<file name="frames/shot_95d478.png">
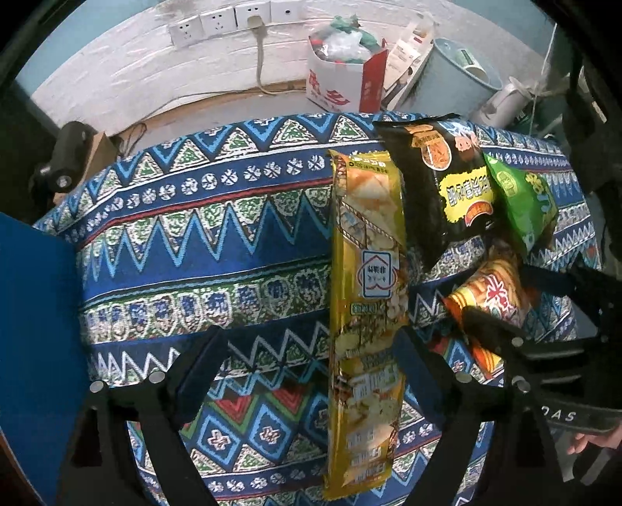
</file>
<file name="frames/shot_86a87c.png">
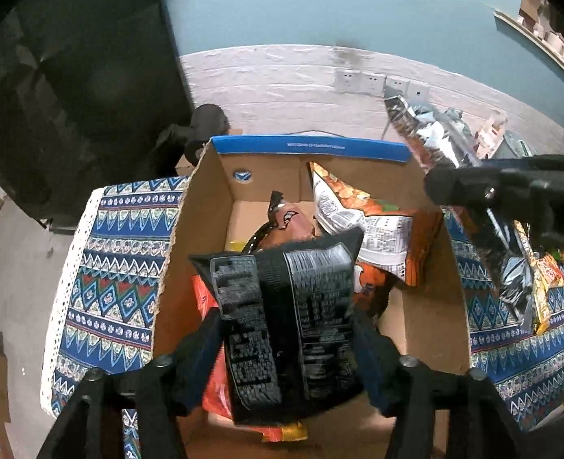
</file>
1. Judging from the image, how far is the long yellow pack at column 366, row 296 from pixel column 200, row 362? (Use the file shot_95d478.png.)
My estimate is 76 millimetres.
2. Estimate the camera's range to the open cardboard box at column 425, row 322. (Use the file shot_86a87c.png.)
About 198 millimetres from the camera.
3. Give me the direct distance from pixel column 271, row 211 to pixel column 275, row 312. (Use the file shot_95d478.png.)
60 millimetres or so.
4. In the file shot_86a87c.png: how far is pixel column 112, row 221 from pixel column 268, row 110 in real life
About 671 millimetres, straight-line.
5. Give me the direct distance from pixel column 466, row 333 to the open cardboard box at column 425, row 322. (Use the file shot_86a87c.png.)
They're about 65 millimetres apart.
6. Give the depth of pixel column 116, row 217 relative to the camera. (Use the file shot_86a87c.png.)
Pixel column 116, row 217 sits about 342 millimetres away.
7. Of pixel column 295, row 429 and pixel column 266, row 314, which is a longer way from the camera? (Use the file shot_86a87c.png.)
Pixel column 295, row 429, I'd say.
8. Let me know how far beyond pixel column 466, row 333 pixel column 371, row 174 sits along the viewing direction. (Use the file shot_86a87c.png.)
136 millimetres behind.
